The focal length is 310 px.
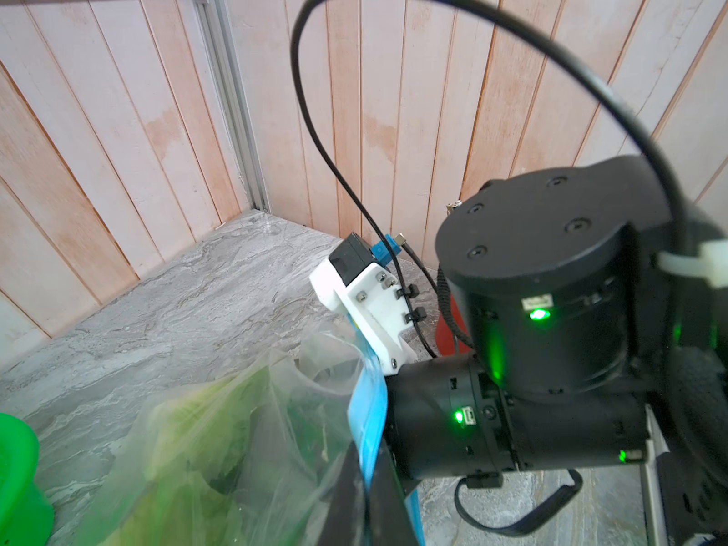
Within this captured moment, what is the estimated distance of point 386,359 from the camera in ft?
0.547

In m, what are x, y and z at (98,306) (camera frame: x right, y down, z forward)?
(-0.417, 0.050, 0.489)

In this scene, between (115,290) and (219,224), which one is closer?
(115,290)

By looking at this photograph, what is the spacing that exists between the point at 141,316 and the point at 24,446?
0.767 feet

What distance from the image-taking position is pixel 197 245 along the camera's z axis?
571 mm

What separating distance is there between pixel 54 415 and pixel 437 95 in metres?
0.601

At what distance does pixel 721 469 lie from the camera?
0.288ft

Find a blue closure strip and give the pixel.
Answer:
(370, 415)

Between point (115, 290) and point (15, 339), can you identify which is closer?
point (15, 339)

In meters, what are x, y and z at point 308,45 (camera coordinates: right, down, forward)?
(-0.085, -0.330, 0.482)

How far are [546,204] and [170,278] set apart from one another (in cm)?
55.8

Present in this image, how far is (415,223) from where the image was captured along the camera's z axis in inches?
22.16

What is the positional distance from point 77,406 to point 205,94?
1.588ft

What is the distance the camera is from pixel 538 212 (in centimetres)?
10.1

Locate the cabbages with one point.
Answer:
(206, 426)

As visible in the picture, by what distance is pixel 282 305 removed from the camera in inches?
18.26

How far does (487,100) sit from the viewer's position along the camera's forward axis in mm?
412

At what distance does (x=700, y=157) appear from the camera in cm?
34.7

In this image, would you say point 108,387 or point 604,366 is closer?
point 604,366
